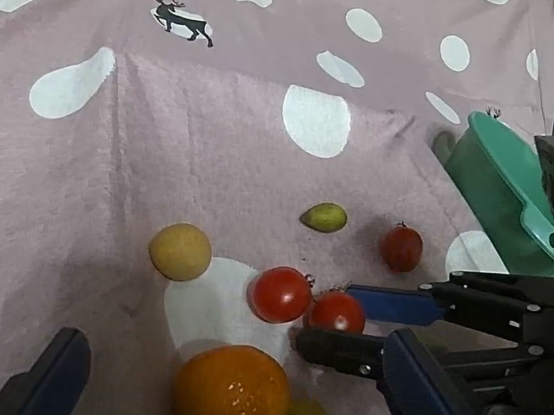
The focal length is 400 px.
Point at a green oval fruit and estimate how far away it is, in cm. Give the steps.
Position in the image: (325, 216)
Edges: (299, 218), (347, 218)
Size in the image = 347 − 299 = 48 px
True size ≈ 3.1 cm
Distance from the camera = focal length × true size / size in the image = 400 × 3.1 / 48 = 25.8 cm
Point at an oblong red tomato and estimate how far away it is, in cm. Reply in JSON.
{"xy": [401, 248], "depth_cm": 25.1}
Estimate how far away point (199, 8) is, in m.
0.423
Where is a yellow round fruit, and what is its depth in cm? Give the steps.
Position in the image: (181, 251)
Edges: (159, 230), (202, 274)
Size in the image = √((202 − 159)² + (274 − 230)²) = 62 px
True size ≈ 2.9 cm
Distance from the camera = focal length × true size / size in the image = 400 × 2.9 / 62 = 18.7 cm
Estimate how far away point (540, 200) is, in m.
0.386
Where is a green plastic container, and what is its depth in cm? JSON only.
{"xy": [494, 183], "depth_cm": 27.6}
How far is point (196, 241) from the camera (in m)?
0.187
